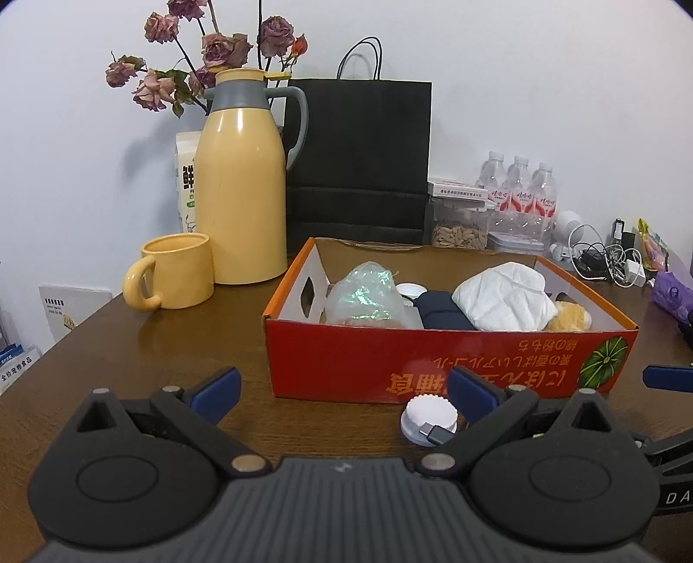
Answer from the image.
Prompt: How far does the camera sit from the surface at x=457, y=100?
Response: Looks like 0.561 m.

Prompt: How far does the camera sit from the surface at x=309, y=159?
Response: Looks like 0.528 m.

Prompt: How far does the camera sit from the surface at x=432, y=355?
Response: Looks like 0.213 m.

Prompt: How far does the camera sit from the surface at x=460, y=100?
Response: Looks like 0.560 m.

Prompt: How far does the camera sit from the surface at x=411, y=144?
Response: Looks like 0.498 m.

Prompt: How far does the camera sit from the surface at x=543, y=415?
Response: Looks like 0.078 m.

